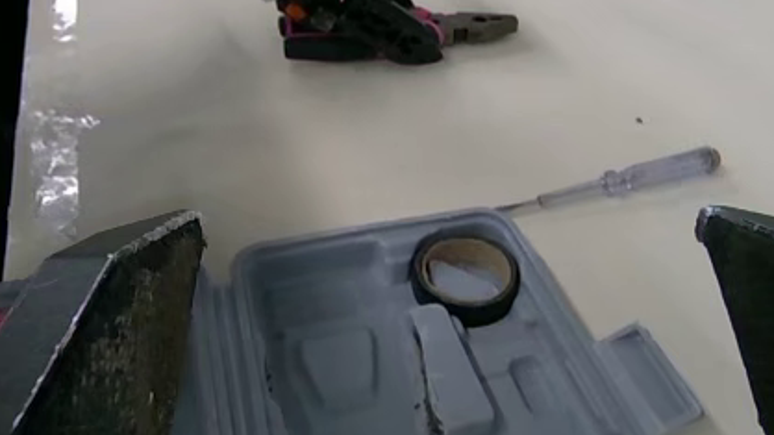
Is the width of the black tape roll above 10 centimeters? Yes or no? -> No
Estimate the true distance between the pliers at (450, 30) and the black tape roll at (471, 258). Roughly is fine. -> 20 centimeters
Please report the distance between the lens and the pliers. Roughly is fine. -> 45 centimeters
